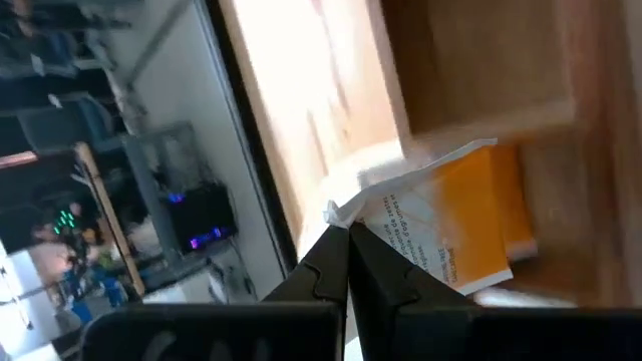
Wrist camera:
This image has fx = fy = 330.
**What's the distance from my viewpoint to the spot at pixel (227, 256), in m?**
About 3.062 m.

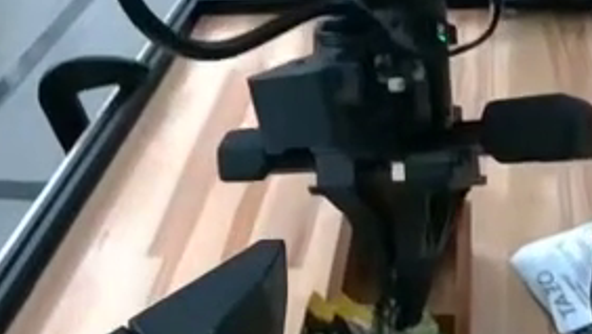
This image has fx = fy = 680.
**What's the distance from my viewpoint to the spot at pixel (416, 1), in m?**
About 0.300 m.

